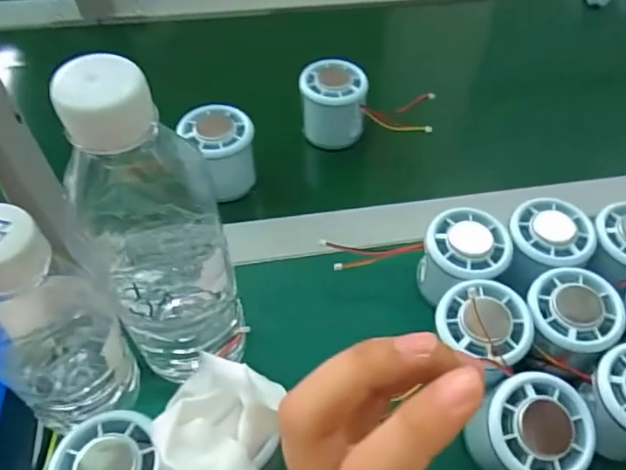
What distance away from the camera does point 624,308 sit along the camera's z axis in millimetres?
322

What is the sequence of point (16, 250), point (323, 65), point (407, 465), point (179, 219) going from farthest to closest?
point (323, 65), point (179, 219), point (16, 250), point (407, 465)

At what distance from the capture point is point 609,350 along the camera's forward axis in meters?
0.313

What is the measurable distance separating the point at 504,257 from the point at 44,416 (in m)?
0.297

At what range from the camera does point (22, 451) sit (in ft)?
1.066

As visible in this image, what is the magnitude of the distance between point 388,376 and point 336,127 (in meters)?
0.341

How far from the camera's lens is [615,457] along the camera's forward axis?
12.85 inches

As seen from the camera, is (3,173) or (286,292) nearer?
(3,173)

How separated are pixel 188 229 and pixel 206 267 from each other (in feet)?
0.076

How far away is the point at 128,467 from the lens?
0.276 meters

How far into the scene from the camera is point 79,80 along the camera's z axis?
191 mm

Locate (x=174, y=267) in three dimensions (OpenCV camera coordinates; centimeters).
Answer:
(-6.3, 1.5, 25.1)

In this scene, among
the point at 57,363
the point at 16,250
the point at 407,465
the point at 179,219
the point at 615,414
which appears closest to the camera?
the point at 407,465

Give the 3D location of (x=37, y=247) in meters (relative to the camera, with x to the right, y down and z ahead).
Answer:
(-0.108, 0.005, 0.221)

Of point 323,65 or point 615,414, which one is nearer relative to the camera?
point 615,414

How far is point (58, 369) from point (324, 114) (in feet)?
0.907

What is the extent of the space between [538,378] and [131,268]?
8.69 inches

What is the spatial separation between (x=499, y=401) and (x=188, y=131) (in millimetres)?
294

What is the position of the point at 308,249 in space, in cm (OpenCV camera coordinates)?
(-0.3, 1.0, 37.9)

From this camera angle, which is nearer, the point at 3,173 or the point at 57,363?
the point at 3,173

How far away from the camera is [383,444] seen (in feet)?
0.482

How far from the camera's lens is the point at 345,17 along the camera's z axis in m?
1.096

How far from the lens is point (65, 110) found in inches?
7.42
